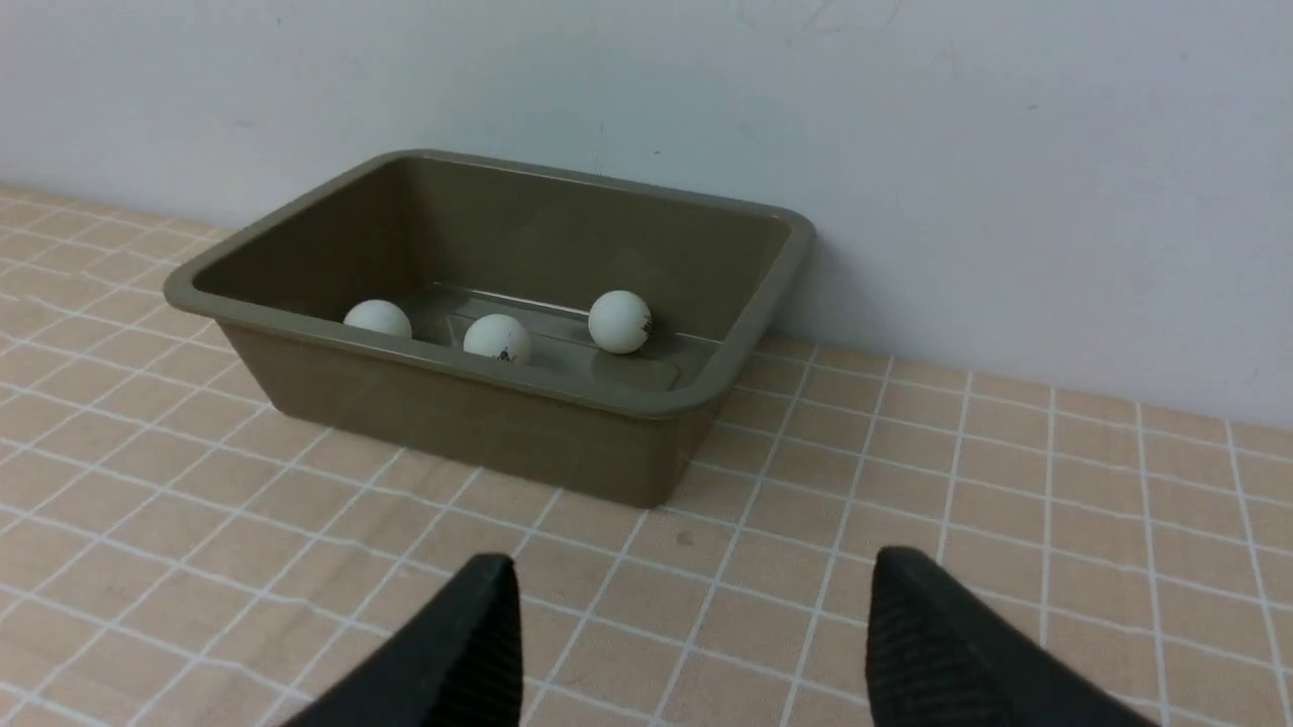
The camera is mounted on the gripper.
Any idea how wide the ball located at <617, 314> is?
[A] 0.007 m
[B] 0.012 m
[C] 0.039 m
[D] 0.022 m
[C]
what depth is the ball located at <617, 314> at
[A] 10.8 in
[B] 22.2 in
[B]
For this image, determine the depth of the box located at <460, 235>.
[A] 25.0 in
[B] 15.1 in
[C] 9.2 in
[A]
